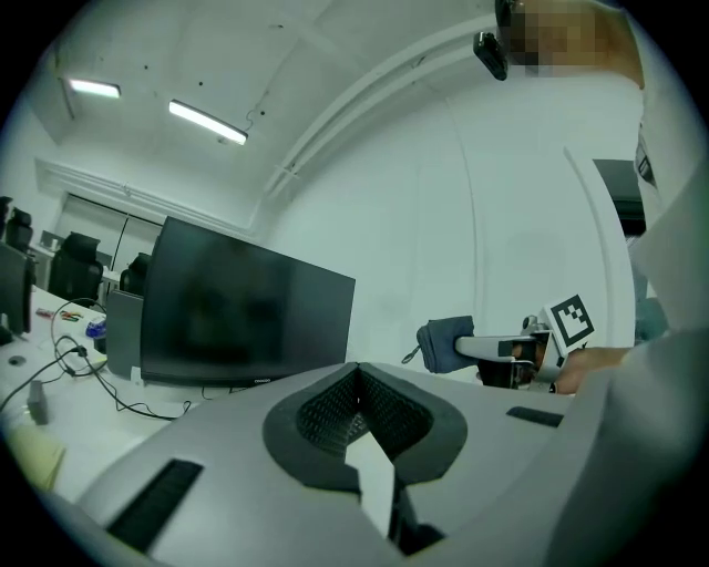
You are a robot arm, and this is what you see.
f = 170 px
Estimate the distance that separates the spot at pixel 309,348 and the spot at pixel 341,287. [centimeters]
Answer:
About 24.1 cm.
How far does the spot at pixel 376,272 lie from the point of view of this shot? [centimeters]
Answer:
That's 95.4 cm.
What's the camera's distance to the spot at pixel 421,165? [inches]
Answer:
Roughly 35.5 in.
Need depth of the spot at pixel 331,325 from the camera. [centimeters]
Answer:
Looks like 57.5 cm.
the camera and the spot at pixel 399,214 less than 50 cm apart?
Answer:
no
